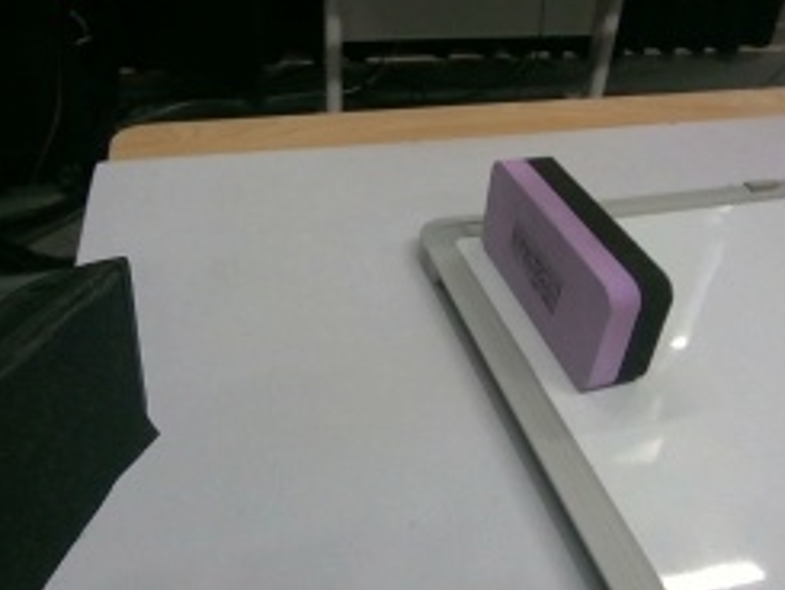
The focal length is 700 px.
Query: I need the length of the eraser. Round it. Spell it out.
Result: Eleven centimetres
